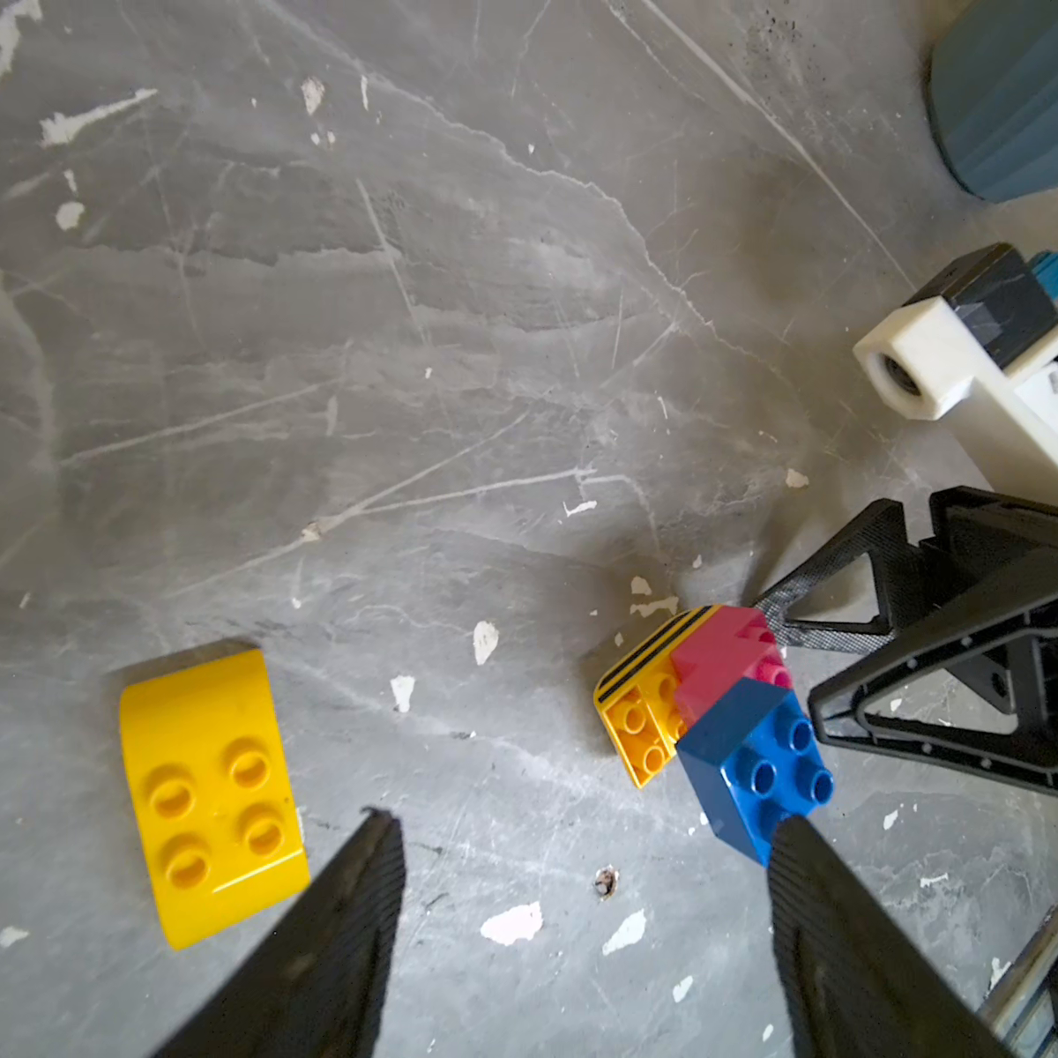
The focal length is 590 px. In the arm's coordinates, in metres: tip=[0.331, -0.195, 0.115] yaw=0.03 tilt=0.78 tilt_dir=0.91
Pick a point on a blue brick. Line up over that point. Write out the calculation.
Blue brick: at (757, 773)
Spot straight below the gripper: (399, 717)
Offset right in the picture ≈ 0.080 m
Offset up in the picture ≈ -0.010 m
Picture right, in the arm's axes = (cos(yaw), sin(yaw)) = (cos(0.03), sin(0.03)) = (1.000, 0.030)
Picture up, in the arm's axes = (-sin(yaw), cos(yaw)) = (-0.030, 1.000)
Move = offset right × picture right + offset up × picture up = 0.080 × (1.000, 0.030) + (-0.010) × (-0.030, 1.000) = (0.080, -0.008) m
Goal = tip + move = (0.331, -0.195) + (0.080, -0.008) = (0.411, -0.203) m
Distance to move = √(0.080² + (-0.008)²) = 0.080 m
Lined up already (within 0.02 m)? 0.080 ≥ 0.02, so no
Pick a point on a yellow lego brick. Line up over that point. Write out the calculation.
Yellow lego brick: at (198, 721)
Spot straight below the gripper: (399, 717)
Offset right in the picture ≈ -0.054 m
Offset up in the picture ≈ 0.009 m
Picture right, in the arm's axes = (cos(yaw), sin(yaw)) = (cos(0.03), sin(0.03)) = (1.000, 0.030)
Picture up, in the arm's axes = (-sin(yaw), cos(yaw)) = (-0.030, 1.000)
Move = offset right × picture right + offset up × picture up = -0.054 × (1.000, 0.030) + 0.009 × (-0.030, 1.000) = (-0.054, 0.007) m
Goal = tip + move = (0.331, -0.195) + (-0.054, 0.007) = (0.277, -0.188) m
Distance to move = √((-0.054)² + 0.007²) = 0.054 m
Lined up already (within 0.02 m)? 0.054 ≥ 0.02, so no
